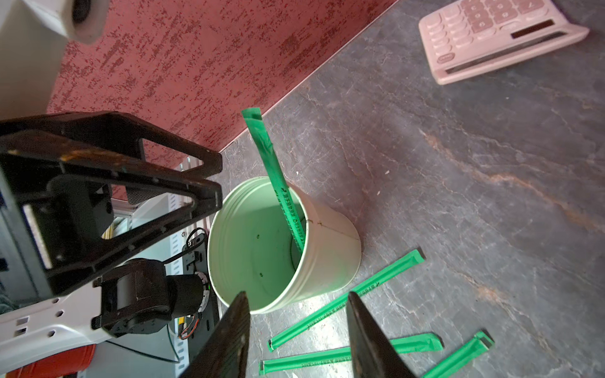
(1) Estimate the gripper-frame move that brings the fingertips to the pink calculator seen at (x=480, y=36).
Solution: right by 8.4 inches, up by 4.9 inches, forward by 9.4 inches
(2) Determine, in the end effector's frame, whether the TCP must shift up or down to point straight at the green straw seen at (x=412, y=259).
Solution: down
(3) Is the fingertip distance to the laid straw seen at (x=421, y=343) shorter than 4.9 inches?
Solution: no
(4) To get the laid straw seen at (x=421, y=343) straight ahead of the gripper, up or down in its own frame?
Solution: down
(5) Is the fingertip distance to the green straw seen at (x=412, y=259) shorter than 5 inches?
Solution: no
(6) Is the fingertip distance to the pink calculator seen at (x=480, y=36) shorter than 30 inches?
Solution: yes
